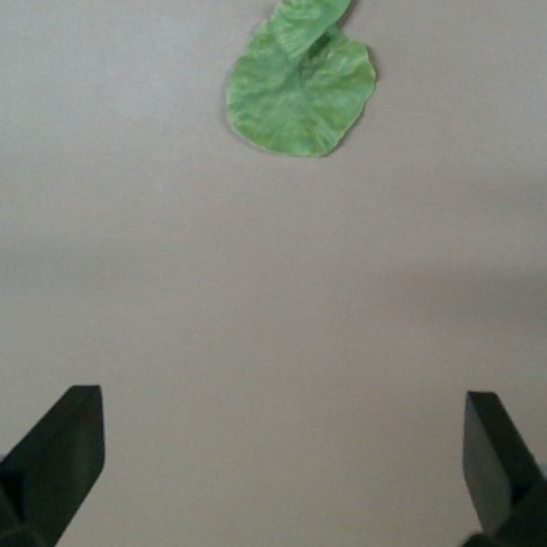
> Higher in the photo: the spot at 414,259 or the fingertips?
the spot at 414,259
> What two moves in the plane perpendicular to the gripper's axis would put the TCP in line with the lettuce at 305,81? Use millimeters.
5 millimeters to the left, 117 millimeters up
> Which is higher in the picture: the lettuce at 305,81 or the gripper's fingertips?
the lettuce at 305,81
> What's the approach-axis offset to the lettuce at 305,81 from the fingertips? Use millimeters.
322 millimeters
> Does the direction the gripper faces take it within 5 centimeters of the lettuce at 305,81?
no
